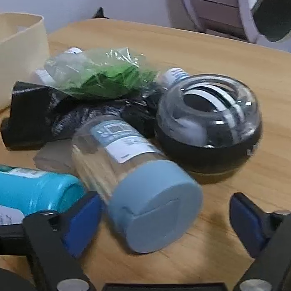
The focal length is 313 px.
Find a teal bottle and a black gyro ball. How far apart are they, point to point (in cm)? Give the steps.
Teal bottle: pixel (11, 191), depth ≈ 15.1 cm
Black gyro ball: pixel (209, 124), depth ≈ 18.3 cm
Offset in the image plane ≈ 11.5 cm
Depth offset = 18.3 − 15.1 = 3.2 cm
Total distance = √(offset in the image plane² + depth offset²) = √(11.5² + 3.2²) = 11.9 cm
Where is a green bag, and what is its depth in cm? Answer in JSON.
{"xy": [107, 74], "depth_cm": 23.0}
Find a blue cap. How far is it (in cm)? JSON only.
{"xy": [140, 180], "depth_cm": 15.0}
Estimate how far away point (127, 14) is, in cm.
116.1
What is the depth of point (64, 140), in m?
0.240
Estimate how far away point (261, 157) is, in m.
0.224
